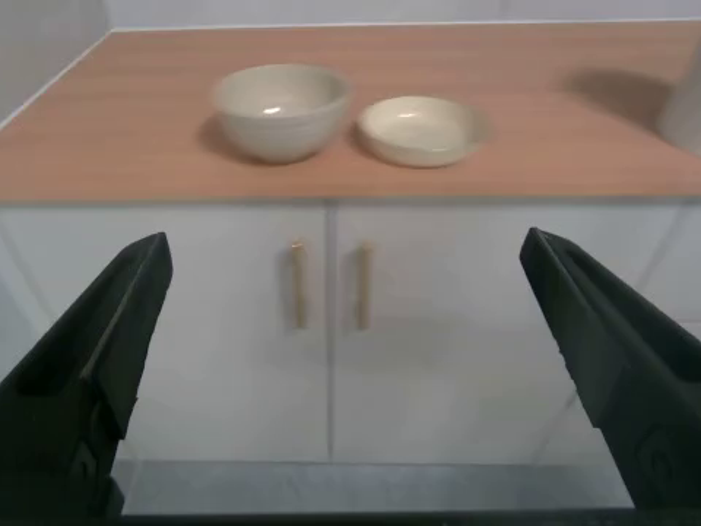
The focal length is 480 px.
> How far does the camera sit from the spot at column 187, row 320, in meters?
It's 0.645 meters away.
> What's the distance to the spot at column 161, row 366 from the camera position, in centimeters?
It's 71.9 centimeters away.
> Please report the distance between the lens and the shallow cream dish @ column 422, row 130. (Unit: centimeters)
Maybe 58.1 centimeters.
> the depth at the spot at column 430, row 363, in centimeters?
Maybe 71.9 centimeters.
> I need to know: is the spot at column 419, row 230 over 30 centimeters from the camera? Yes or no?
yes
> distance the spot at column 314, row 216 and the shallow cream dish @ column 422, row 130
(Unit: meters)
I get 0.175 meters.
